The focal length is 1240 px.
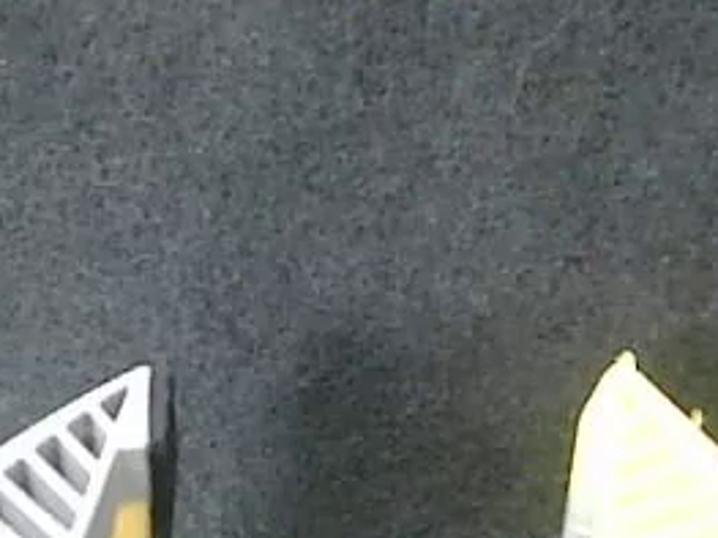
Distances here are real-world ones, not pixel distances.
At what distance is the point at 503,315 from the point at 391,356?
0.013 meters

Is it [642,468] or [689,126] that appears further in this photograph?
[689,126]

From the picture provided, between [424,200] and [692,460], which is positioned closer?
[692,460]

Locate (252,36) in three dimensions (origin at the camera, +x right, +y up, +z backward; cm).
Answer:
(-1.3, 2.8, -14.7)

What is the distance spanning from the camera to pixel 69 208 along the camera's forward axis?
14.8cm

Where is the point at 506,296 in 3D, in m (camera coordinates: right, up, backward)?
(0.016, -0.003, -0.141)

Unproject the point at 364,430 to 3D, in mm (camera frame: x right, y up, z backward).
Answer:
(1, -18, -142)

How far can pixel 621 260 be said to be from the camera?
140 mm

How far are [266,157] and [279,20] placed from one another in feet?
0.054

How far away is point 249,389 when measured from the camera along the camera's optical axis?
5.65 inches

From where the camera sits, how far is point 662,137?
0.459ft

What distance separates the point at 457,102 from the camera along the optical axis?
0.143 m

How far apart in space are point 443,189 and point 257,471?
0.126ft

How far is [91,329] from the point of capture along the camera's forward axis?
0.481 ft

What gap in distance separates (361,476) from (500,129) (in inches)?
1.66

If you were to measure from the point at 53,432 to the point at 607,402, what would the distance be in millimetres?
52

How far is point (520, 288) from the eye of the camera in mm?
141

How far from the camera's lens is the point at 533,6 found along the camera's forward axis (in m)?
0.143

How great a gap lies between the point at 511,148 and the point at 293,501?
4.7cm

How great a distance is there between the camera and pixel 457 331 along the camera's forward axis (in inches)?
5.56

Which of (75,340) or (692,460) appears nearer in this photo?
(692,460)
